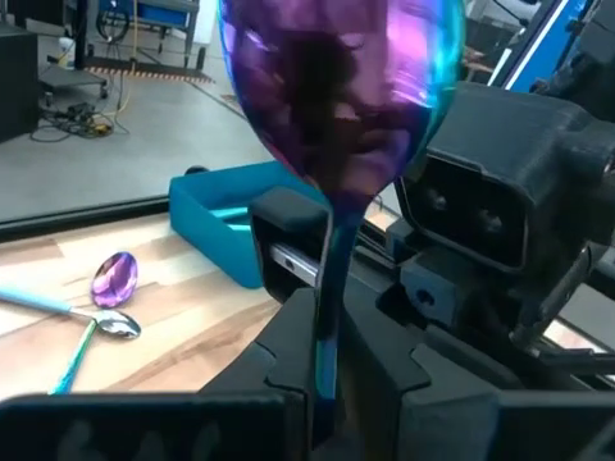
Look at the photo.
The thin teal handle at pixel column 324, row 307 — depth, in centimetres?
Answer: Approximately 9.1 centimetres.
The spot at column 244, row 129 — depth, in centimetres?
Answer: Approximately 370.0 centimetres.
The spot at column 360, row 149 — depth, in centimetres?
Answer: Approximately 7.6 centimetres.
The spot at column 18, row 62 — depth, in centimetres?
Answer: Approximately 214.0 centimetres.
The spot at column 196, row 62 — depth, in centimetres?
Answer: Approximately 487.2 centimetres.
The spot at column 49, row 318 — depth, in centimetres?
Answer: Approximately 38.1 centimetres.
